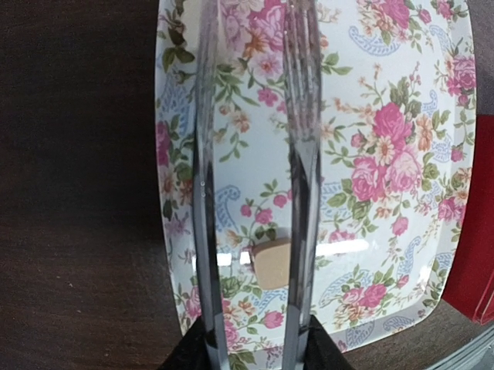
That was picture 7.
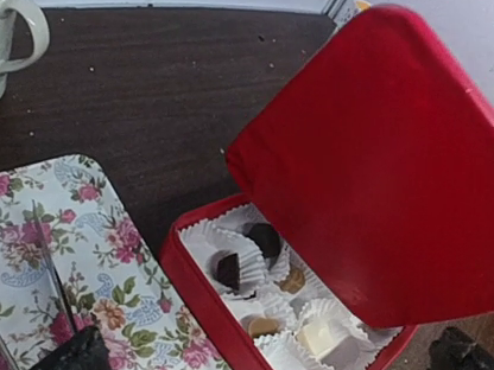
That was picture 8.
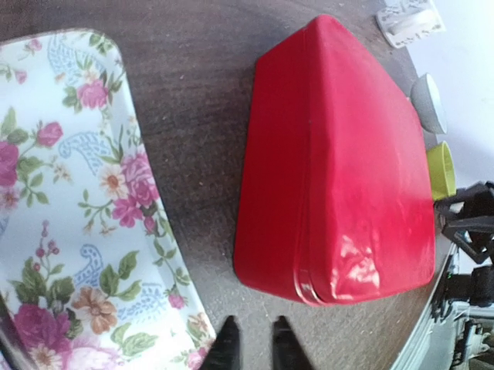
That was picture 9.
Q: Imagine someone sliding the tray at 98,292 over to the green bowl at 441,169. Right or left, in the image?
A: right
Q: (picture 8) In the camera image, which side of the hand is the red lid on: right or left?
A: right
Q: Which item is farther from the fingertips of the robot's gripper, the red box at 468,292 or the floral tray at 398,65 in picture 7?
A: red box
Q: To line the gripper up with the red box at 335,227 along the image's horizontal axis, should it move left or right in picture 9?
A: right
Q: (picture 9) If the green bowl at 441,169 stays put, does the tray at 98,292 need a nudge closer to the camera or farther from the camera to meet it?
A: farther
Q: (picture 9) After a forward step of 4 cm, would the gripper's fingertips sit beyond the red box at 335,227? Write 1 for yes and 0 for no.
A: 1
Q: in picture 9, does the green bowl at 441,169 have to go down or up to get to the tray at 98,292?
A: down
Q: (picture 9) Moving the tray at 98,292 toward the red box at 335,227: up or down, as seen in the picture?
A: up
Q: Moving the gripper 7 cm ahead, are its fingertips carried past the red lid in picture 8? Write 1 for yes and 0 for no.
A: 0
